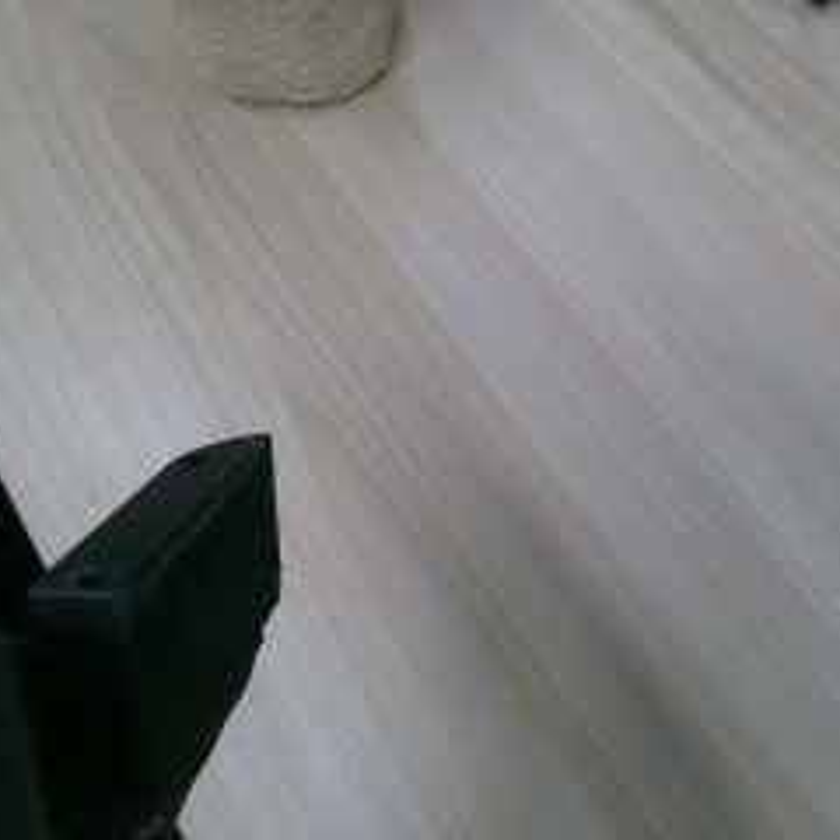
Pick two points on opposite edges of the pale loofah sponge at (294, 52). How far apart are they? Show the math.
Actual span ≈ 5.2 cm
Edge pixels: (190, 52), (386, 52)
Apparent span = 386 - 190 = 196 px
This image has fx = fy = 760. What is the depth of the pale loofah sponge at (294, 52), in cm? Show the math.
Distance from the camera = focal length · actual span / apparent span = 760 · 5.2 / 196 = 20.2 cm
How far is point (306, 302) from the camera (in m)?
0.190
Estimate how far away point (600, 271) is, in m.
0.187
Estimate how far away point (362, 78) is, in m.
0.202
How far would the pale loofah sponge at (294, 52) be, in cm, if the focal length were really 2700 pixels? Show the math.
Distance from the camera = focal length · actual span / apparent span = 2700 · 5.2 / 196 = 71.6 cm
